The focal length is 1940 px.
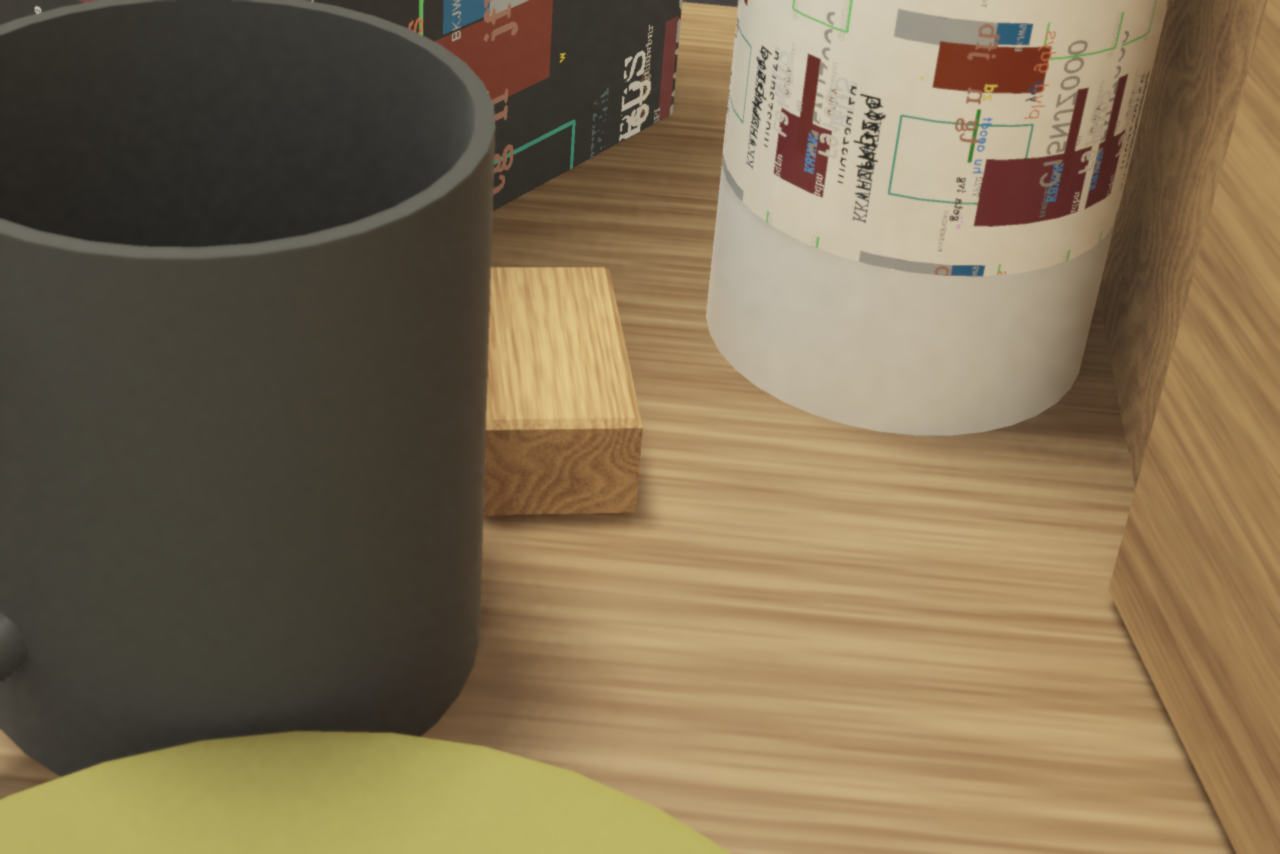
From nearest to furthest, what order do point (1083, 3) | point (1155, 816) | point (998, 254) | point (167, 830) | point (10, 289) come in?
point (10, 289), point (167, 830), point (1155, 816), point (1083, 3), point (998, 254)

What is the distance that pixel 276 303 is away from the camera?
266mm

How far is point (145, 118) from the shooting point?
336mm

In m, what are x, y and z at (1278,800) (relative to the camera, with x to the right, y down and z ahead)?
(0.100, 0.059, 0.305)

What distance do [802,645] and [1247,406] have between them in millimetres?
93

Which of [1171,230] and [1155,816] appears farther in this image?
[1171,230]

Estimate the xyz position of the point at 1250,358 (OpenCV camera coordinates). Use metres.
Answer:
(0.099, -0.011, 0.313)

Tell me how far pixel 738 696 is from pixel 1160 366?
119mm

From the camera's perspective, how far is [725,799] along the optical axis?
326 mm

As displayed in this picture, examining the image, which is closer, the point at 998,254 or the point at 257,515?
the point at 257,515

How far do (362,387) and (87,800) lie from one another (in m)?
0.075

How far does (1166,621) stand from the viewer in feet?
1.141

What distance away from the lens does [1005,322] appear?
406 millimetres

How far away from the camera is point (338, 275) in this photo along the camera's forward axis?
0.268 metres

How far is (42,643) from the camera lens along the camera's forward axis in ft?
0.995

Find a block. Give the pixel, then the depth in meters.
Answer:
(559, 397), 0.379 meters

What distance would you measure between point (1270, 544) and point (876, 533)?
98mm

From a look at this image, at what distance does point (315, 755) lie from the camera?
0.300m
